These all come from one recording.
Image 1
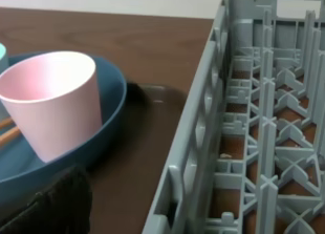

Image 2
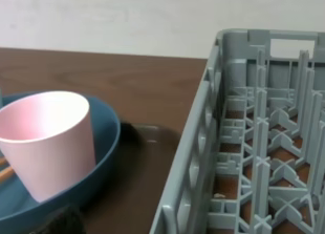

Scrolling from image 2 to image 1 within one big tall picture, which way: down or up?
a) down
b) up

a

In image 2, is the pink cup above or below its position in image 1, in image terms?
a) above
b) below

b

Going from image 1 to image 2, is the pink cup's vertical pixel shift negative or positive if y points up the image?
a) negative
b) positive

a

